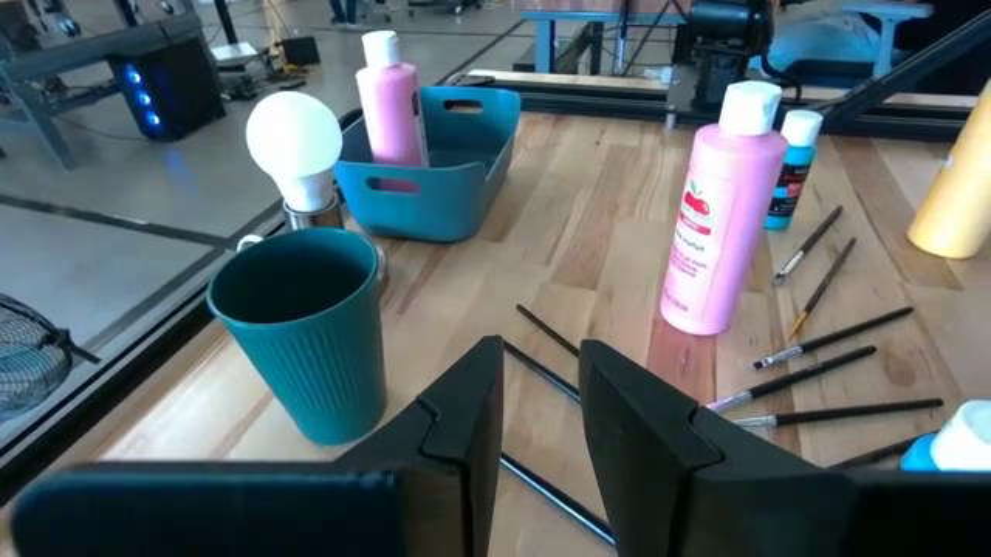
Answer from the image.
<question>Was the camera aimed too far right to have the teal cup centred?</question>
<answer>yes</answer>
<question>To reach the white light bulb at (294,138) from the image centre, should the gripper move away from or towards the image's left edge?</question>
<answer>towards</answer>
<question>If y grows downward from the top of the photo, does the white light bulb have a bigger y than the teal cup?</question>
<answer>no</answer>
<question>To drag a selection box from the center of the white light bulb to the center of the teal cup in top-origin pixel coordinates, would the y displacement be negative or positive?</question>
<answer>positive</answer>
<question>Which half of the photo, left or right, would you crop off to get rid of the white light bulb?</question>
<answer>left</answer>
<question>If the pink paint bottle at (737,149) is tapped gently on its right side as the camera sees it, so it shifts a bit, are the teal cup and the pink paint bottle at (737,149) further apart or closer together afterwards?</question>
<answer>closer together</answer>
